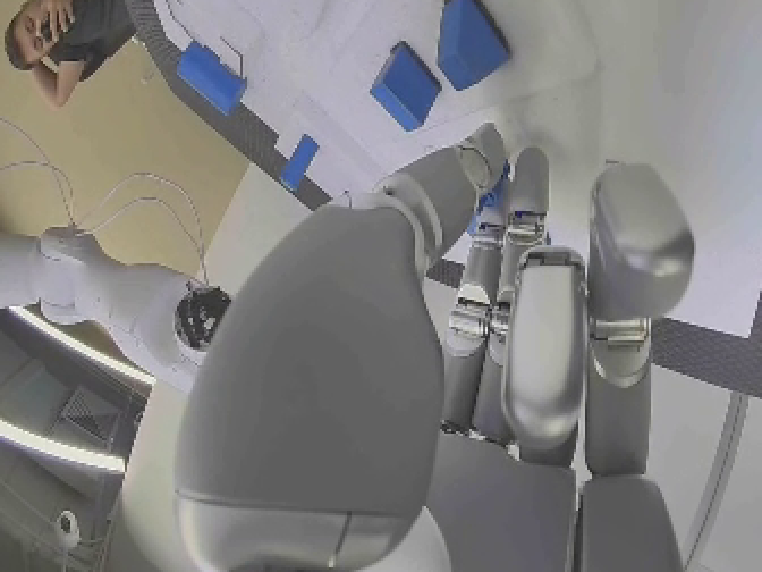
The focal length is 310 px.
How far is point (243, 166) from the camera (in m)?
1.473
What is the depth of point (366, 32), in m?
0.108
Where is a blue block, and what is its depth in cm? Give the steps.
Position in the image: (407, 87)
Endpoints: (384, 64), (430, 111)
Apparent span = √((430 - 384)² + (111 - 64)²) = 66 px
Actual span ≈ 2.2 cm
Distance from the camera = focal length × actual span / apparent span = 310 × 2.2 / 66 = 10.3 cm
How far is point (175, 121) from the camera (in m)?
1.248
